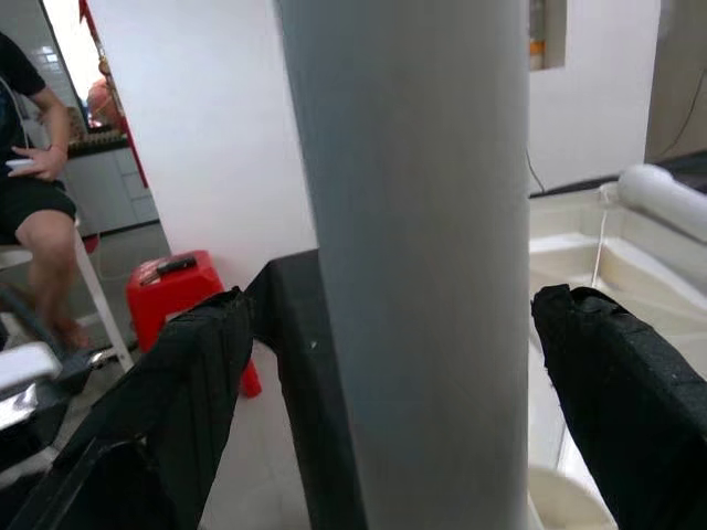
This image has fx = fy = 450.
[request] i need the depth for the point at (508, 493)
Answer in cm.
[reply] Its depth is about 8.1 cm.
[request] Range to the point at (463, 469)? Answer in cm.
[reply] It's roughly 7.8 cm from the lens.
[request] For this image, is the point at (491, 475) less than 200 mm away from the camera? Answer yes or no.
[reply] Yes.
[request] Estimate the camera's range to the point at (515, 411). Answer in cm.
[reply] The camera is 7.5 cm from the point at (515, 411).
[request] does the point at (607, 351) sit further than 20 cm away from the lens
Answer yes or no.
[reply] No.
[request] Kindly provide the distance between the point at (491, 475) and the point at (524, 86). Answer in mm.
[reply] Around 65 mm, point to point.
